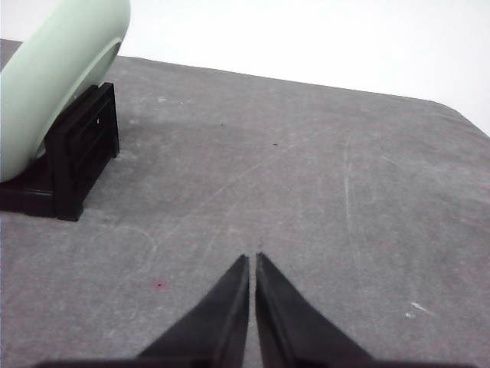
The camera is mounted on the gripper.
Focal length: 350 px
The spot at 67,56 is 133mm above the tabletop.
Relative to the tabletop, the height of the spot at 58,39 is 143mm.
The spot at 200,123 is 0mm above the tabletop.
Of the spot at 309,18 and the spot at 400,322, the spot at 400,322 is lower.
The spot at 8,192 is 22mm above the tabletop.
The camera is 203mm above the tabletop.
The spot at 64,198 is 21mm above the tabletop.
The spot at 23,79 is 124mm above the tabletop.
